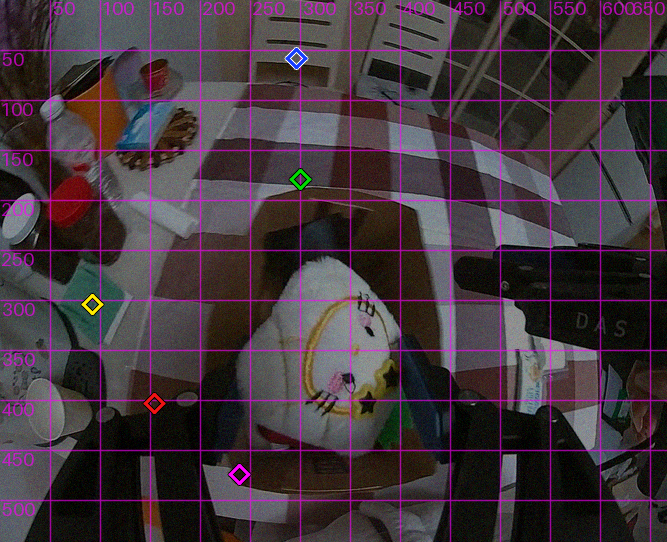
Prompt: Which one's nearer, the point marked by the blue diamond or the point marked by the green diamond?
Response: The point marked by the green diamond

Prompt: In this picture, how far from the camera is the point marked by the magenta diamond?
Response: 139 millimetres

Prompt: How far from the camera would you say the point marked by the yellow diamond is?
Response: 260 millimetres

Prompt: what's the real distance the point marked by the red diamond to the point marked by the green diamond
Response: 339 millimetres

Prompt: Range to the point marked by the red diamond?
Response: 246 millimetres

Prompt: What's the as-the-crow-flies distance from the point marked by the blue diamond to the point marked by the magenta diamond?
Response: 1093 millimetres

